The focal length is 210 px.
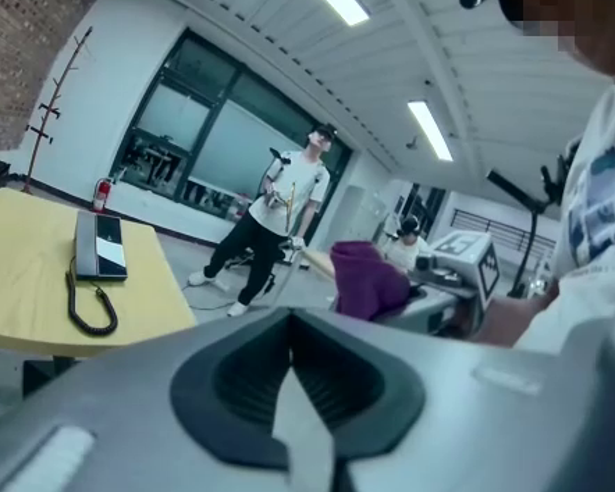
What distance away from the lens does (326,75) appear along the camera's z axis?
2303mm

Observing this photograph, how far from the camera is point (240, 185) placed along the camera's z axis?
2978 millimetres

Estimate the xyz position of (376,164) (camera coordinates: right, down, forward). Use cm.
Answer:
(148.2, -167.4, 411.6)

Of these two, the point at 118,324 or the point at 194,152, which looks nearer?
the point at 118,324

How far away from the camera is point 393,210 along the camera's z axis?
16.692ft

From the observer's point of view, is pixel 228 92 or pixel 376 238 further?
pixel 376 238

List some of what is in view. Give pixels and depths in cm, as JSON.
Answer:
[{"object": "telephone", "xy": [99, 249], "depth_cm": 35.0}]

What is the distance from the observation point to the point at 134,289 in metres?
0.40

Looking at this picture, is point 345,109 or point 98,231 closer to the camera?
point 98,231

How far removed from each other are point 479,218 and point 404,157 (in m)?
3.79

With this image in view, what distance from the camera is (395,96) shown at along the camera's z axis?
2.16 m

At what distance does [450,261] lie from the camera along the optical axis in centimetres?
23.6

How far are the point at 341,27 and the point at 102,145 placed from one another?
2.89m

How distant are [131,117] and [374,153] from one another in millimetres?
4080

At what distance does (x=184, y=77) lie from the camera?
184.6cm

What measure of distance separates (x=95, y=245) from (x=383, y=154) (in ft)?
14.88

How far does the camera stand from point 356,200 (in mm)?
3641

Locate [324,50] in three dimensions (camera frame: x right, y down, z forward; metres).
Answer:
(0.263, -2.259, 1.813)
